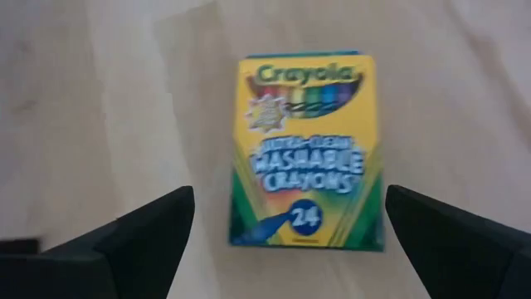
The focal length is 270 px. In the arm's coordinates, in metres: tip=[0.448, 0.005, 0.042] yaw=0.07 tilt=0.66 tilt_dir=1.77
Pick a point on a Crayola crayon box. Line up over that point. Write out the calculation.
Crayola crayon box: at (307, 174)
Going straight down, the gripper lands at: (292, 203)
Gap right in the picture: about 0.007 m
Gap up in the picture: about 0.014 m
Picture right, in the arm's axes = (cos(yaw), sin(yaw)) = (cos(0.07), sin(0.07)) = (0.998, 0.070)
Picture up, in the arm's axes = (-sin(yaw), cos(yaw)) = (-0.070, 0.998)
Move = gap right * picture right + gap up * picture up = 0.007 * (0.998, 0.070) + 0.014 * (-0.070, 0.998) = (0.006, 0.014) m
Goal = tip + move = (0.448, 0.005) + (0.006, 0.014) = (0.454, 0.019) m
Length of the move = sqrt(0.006^2 + 0.014^2) = 0.015 m
Already lined up (within 0.02 m)? 0.015 < 0.02, so yes
